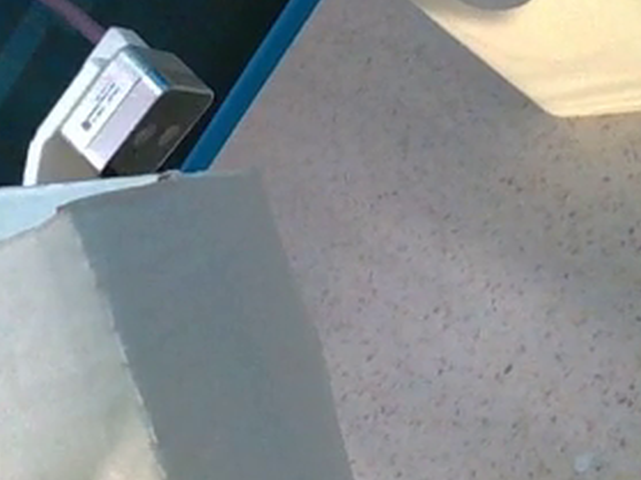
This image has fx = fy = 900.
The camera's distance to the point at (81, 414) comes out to 8.7 centimetres.
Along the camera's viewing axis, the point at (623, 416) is 40.3 centimetres out.
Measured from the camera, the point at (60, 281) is 8.5 centimetres away.
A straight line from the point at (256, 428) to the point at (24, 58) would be 70.4 centimetres long.
